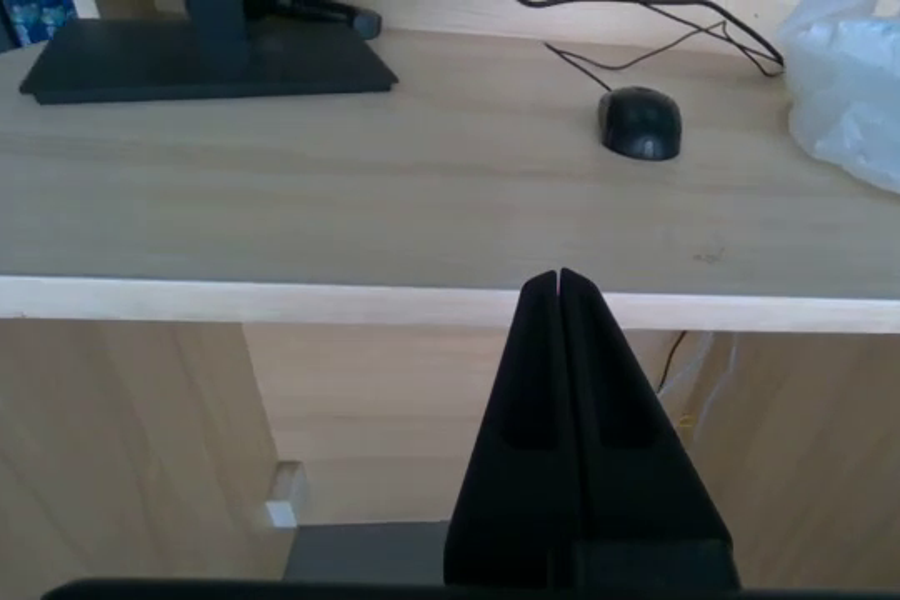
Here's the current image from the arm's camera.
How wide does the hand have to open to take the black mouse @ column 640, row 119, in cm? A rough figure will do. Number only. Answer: 5
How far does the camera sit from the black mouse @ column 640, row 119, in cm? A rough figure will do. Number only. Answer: 34
